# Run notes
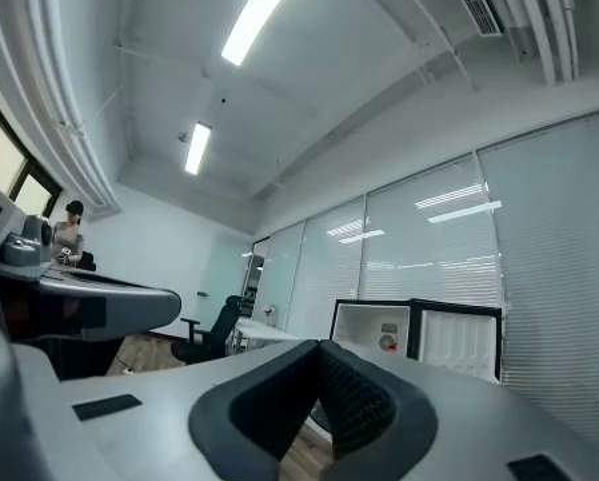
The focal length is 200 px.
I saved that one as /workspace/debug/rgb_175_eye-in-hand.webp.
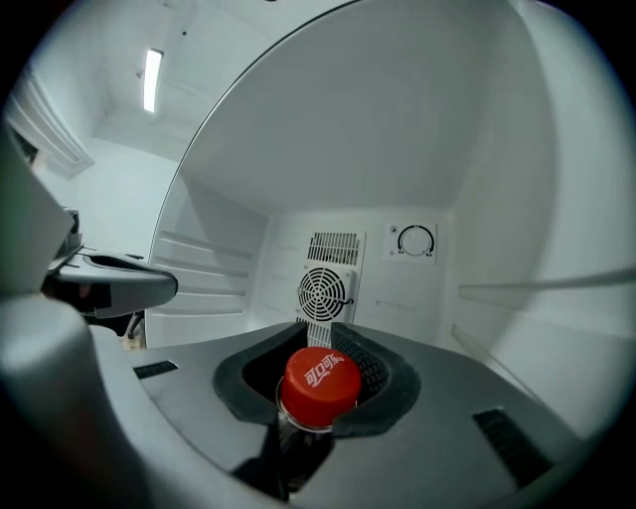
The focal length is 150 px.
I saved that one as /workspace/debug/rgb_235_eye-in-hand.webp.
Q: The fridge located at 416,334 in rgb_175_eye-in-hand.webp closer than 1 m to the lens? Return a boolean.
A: True
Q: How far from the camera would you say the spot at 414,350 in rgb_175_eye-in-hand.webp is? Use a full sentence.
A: The estimated depth of the spot at 414,350 in rgb_175_eye-in-hand.webp from the camera is 0.58 m.
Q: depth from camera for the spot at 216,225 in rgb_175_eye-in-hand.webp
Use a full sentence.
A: The z-distance from the camera to the spot at 216,225 in rgb_175_eye-in-hand.webp is 4.21 m.
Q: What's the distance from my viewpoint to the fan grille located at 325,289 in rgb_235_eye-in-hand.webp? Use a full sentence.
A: The fan grille located at 325,289 in rgb_235_eye-in-hand.webp lies at roughly 0.21 m from the camera.
